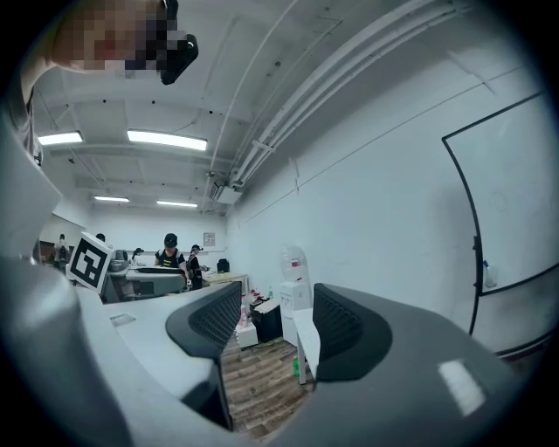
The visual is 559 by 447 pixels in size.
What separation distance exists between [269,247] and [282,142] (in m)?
1.971

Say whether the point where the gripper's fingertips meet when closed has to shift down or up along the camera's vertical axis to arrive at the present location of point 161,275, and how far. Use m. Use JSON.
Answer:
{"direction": "down", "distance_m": 0.028}

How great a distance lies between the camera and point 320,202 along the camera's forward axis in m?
1.508

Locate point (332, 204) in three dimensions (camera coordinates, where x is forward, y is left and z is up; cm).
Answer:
(137.9, -59.9, 16.6)

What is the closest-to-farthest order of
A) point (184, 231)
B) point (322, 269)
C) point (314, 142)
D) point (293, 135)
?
point (322, 269) → point (314, 142) → point (293, 135) → point (184, 231)

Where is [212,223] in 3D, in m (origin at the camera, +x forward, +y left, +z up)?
(4.952, 2.597, -0.129)

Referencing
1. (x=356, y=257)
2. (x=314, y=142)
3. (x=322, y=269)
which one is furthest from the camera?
(x=314, y=142)

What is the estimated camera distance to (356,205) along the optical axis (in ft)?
3.755

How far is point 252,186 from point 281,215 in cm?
146.7

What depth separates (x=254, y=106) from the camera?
181.0 cm

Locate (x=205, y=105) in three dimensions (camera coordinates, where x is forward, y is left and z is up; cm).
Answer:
(151.4, 112.6, 179.5)

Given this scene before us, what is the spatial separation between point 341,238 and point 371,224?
340mm

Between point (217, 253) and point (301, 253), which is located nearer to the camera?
point (301, 253)

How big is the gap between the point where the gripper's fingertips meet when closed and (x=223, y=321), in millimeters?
48

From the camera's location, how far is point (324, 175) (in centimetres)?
147.4

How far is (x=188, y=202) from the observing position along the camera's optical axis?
3.523 metres

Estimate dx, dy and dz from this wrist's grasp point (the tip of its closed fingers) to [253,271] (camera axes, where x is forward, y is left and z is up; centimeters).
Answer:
(281.1, 55.1, -116.0)

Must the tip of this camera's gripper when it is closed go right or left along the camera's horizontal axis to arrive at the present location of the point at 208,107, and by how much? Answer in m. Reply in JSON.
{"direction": "left", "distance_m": 1.094}

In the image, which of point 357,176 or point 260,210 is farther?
point 260,210

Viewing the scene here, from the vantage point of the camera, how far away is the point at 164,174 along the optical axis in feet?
8.906

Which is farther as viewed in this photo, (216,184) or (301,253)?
(216,184)

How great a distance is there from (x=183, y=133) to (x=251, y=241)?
2.723m

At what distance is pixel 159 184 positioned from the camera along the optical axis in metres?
3.016

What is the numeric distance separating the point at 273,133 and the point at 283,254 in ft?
5.275

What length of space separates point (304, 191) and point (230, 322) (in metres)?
1.769

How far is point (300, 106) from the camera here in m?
1.191

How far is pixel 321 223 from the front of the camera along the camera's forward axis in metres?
1.480
